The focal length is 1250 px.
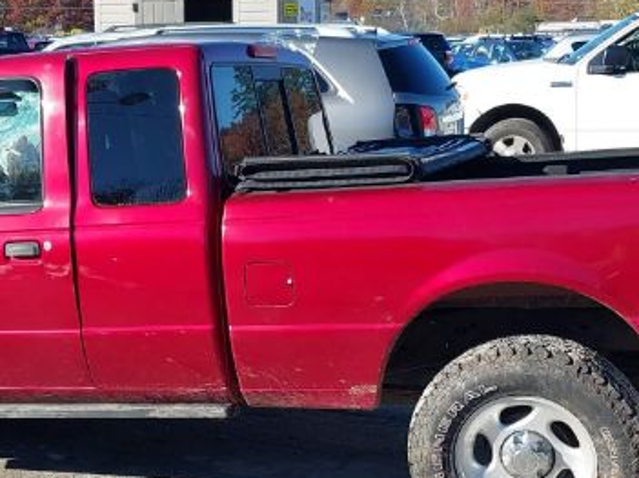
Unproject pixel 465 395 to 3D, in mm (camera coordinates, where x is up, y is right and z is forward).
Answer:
(-557, 517, 4418)

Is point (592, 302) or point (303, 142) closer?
point (592, 302)

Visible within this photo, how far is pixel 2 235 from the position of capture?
485cm

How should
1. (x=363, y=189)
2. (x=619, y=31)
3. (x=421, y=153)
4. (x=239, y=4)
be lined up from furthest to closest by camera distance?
(x=239, y=4) > (x=619, y=31) > (x=421, y=153) > (x=363, y=189)

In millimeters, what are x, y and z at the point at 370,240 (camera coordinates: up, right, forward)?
(-8, 183, 4506)

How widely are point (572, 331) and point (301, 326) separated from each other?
112 centimetres

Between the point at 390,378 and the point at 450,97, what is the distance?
733 cm

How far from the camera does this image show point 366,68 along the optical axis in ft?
36.8

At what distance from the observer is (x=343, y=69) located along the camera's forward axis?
1106cm

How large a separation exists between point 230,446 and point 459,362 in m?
1.73

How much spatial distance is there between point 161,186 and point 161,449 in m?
1.62

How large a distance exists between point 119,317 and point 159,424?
158 centimetres

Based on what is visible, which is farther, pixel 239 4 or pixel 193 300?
pixel 239 4

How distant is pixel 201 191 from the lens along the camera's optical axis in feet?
15.4

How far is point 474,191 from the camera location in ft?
14.6

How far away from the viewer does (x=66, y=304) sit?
4.82m

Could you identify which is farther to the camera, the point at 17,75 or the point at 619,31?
the point at 619,31

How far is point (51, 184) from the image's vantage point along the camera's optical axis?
485 centimetres

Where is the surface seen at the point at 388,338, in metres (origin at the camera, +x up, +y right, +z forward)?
(-0.37, 0.25, 4.58)

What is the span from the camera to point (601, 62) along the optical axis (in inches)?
494

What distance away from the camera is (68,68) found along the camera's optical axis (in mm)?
4941

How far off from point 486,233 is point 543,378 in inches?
21.5

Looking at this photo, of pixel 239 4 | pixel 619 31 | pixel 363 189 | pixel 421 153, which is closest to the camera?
pixel 363 189
